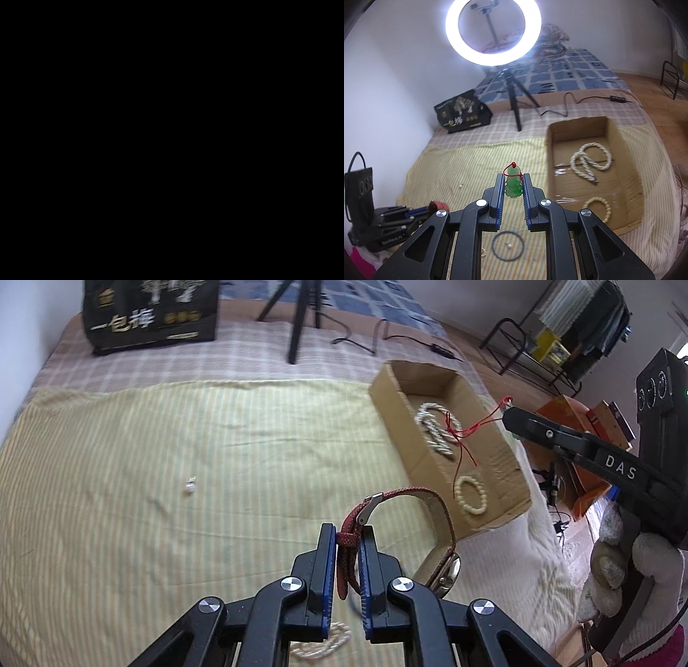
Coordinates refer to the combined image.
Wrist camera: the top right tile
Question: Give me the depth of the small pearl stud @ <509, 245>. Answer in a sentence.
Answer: I'd estimate 21.1 centimetres.

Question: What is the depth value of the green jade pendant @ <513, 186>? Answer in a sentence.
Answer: The depth is 11.8 centimetres.

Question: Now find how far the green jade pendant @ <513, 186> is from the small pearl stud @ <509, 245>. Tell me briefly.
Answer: Around 19.1 centimetres.

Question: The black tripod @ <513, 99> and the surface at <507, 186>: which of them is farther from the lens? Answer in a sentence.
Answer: The black tripod @ <513, 99> is farther.

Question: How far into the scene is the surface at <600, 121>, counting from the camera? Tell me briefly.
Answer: Looks like 27.5 centimetres.

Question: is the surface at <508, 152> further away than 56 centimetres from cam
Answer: no

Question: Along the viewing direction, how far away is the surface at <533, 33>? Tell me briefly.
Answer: Close to 23.2 centimetres.

